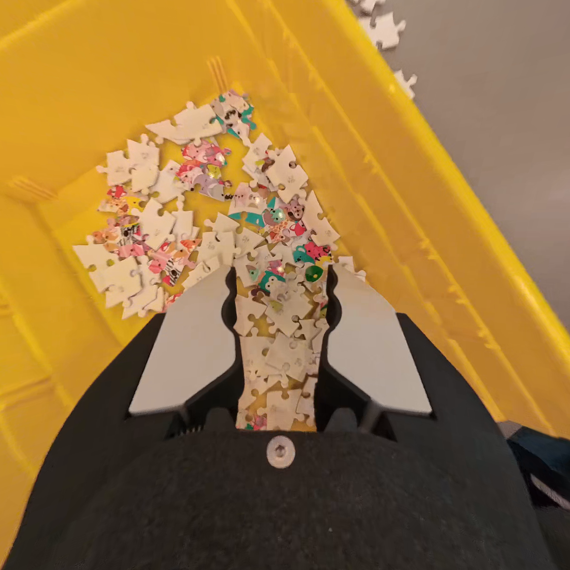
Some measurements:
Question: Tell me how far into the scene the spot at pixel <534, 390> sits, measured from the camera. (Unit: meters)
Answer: Around 0.100 m

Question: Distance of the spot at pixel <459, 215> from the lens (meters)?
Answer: Around 0.087 m

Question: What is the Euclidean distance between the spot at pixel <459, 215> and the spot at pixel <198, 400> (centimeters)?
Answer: Around 10.4 cm

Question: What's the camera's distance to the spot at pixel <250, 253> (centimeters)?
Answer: Around 17.9 cm

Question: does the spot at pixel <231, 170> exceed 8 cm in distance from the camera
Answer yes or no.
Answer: Yes

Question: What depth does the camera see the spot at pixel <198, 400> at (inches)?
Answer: Around 2.5 in

